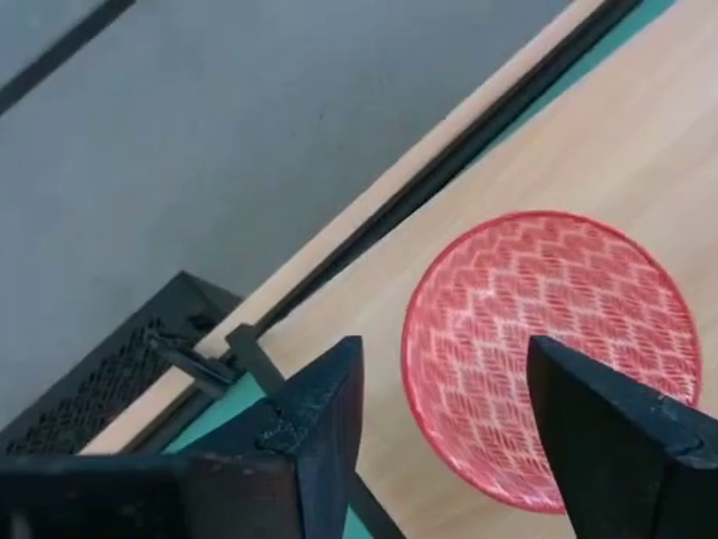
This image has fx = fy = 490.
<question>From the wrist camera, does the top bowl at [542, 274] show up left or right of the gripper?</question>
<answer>right</answer>
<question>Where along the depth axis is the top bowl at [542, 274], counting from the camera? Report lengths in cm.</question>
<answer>17.8</answer>
